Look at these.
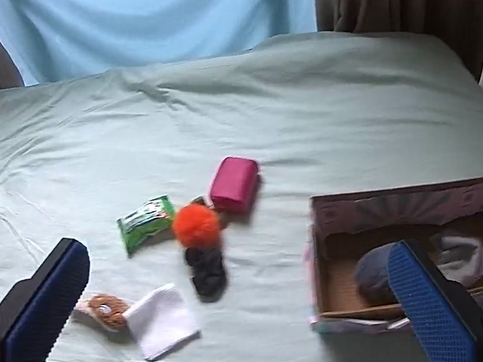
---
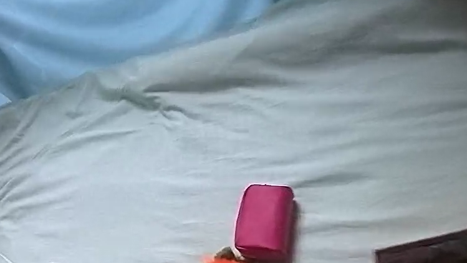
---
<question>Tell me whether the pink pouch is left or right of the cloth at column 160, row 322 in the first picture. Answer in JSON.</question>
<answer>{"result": "right"}</answer>
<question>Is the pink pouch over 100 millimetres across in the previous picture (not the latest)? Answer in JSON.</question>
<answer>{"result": false}</answer>
